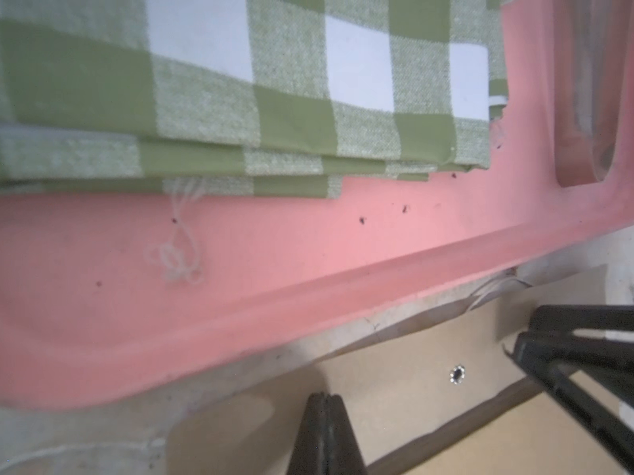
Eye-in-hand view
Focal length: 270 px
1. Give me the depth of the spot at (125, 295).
About 69 mm
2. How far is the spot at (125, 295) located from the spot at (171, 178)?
About 31 mm
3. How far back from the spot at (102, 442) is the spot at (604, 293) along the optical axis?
About 87 mm
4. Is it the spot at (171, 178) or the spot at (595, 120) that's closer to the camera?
The spot at (171, 178)
